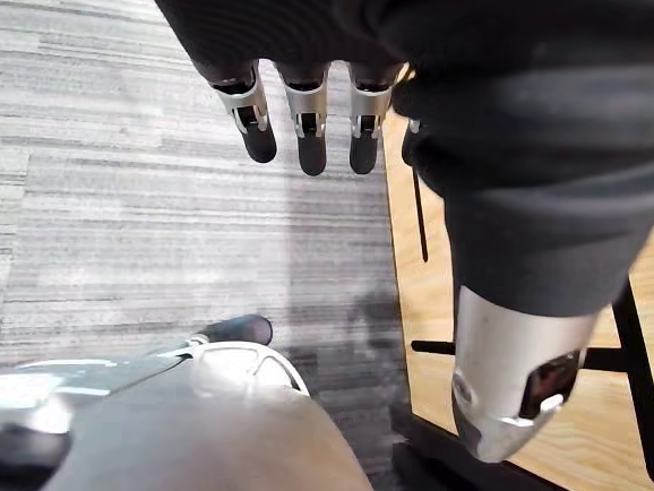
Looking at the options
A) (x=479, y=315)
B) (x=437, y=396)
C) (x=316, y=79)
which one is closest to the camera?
(x=479, y=315)

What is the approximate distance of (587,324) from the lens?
0.213 feet

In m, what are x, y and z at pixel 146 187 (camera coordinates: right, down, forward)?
(-0.307, -0.099, 0.609)

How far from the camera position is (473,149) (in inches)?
2.20

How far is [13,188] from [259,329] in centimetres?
44.6

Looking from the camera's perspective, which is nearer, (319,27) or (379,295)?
(319,27)

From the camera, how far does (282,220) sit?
0.642 m

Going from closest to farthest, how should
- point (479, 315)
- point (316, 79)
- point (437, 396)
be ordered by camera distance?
1. point (479, 315)
2. point (316, 79)
3. point (437, 396)

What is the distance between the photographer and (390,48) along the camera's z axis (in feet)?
0.210

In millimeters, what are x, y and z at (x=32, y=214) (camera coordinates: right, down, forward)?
(-460, -48, 566)

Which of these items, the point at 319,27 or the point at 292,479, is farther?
the point at 292,479

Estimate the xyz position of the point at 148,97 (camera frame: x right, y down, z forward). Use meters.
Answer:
(-0.321, -0.267, 0.648)

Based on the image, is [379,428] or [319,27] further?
[379,428]

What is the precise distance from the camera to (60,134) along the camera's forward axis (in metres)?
0.604

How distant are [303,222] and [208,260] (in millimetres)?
180

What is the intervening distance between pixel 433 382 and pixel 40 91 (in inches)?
32.50

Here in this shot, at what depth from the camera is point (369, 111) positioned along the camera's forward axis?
150mm

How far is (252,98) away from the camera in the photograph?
0.455ft

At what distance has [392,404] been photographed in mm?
608

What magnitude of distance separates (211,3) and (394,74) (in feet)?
0.214

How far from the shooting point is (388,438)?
596mm

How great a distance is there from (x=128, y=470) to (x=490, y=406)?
14.9 centimetres
